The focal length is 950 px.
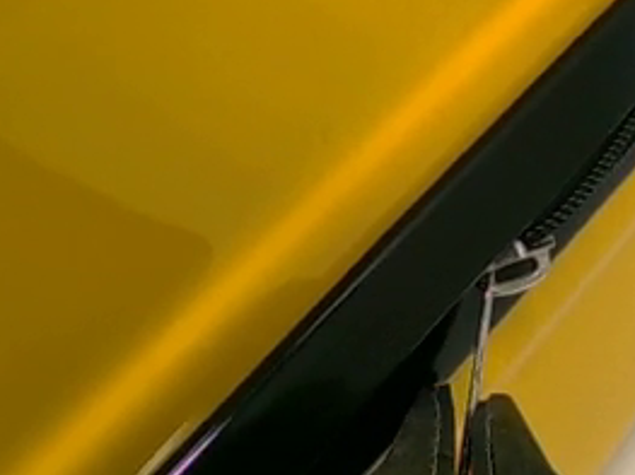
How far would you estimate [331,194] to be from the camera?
107 mm

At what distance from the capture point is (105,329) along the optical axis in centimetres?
10.2

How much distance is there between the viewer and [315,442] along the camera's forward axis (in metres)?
0.11

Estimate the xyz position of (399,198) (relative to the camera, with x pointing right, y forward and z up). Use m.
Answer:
(0.010, 0.112, 0.005)

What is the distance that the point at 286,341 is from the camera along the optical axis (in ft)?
0.35

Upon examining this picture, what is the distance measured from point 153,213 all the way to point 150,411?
0.02m

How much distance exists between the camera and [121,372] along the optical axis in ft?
0.33

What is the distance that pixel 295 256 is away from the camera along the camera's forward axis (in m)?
0.11

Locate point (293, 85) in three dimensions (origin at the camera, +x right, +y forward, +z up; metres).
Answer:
(-0.003, 0.109, 0.019)

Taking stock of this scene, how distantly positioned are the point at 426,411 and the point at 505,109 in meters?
0.04

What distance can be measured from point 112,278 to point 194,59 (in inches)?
1.09

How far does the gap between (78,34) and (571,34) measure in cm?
6.5

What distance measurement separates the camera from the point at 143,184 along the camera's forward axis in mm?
105

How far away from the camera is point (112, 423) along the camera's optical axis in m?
0.10

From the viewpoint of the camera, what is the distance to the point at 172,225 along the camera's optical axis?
4.11 inches

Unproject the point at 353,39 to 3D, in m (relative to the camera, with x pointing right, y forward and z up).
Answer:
(0.004, 0.111, 0.025)

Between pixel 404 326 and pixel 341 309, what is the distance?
0.01 meters
